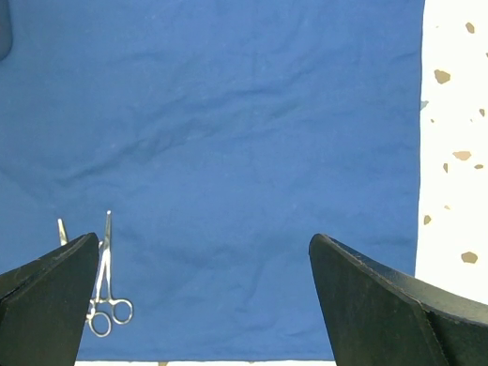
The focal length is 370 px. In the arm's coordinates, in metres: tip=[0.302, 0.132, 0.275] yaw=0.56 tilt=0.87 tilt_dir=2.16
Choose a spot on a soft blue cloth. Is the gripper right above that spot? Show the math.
Soft blue cloth: pixel (230, 108)
Spot straight below the gripper: (215, 214)
Offset right in the image: about 0.016 m
Offset up in the image: about 0.114 m
Image right, in the arm's axes = (cos(yaw), sin(yaw)) = (cos(0.56), sin(0.56)) = (0.847, 0.531)
Image up, in the arm's axes = (-sin(yaw), cos(yaw)) = (-0.531, 0.847)
Move = offset right * image right + offset up * image up = 0.016 * (0.847, 0.531) + 0.114 * (-0.531, 0.847) = (-0.047, 0.105) m
Goal = tip + move = (0.302, 0.132) + (-0.047, 0.105) = (0.255, 0.237) m
Length of the move = sqrt((-0.047)^2 + 0.105^2) = 0.115 m
Lined up (within 0.02 m)? 0.115 >= 0.02, so no
